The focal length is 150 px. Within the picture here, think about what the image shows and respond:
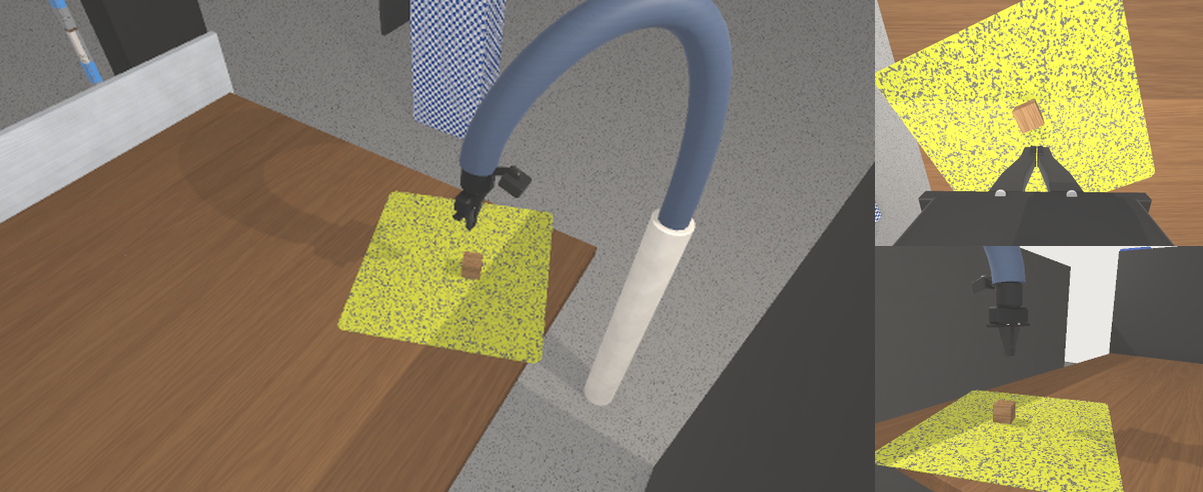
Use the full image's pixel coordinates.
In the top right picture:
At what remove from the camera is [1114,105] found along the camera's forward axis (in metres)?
0.263

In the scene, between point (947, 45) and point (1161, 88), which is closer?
point (947, 45)

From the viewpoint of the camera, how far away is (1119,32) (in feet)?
0.747

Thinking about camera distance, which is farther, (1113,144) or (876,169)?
(876,169)

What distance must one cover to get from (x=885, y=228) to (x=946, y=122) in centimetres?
177.4

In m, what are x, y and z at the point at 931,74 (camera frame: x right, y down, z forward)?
(-0.170, -0.076, 0.241)

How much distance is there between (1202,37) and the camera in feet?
0.767

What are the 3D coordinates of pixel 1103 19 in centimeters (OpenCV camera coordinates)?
(9.4, -15.1, 22.2)

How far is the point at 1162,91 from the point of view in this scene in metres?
0.258

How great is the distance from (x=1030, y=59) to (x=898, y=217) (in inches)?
69.54

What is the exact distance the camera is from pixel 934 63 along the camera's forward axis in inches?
9.28

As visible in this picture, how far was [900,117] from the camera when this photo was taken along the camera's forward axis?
0.858 ft

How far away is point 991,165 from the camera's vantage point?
29.6 cm

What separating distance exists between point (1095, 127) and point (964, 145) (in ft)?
0.788

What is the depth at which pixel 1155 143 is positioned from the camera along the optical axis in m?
0.289

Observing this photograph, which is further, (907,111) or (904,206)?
(904,206)

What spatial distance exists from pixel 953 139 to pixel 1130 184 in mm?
360
